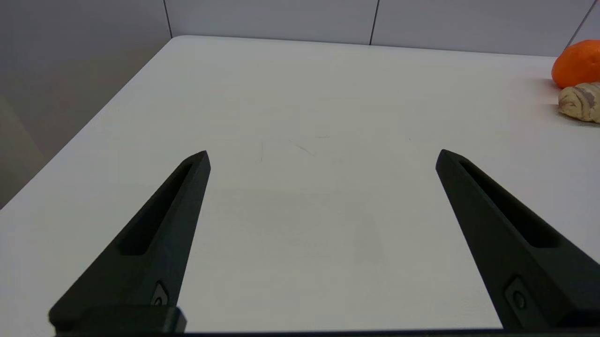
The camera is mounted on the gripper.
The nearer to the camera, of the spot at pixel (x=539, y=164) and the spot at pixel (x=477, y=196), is the spot at pixel (x=477, y=196).
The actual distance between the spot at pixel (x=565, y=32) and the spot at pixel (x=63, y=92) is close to 1.079 meters.
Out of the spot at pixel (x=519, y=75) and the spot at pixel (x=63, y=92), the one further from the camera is the spot at pixel (x=63, y=92).
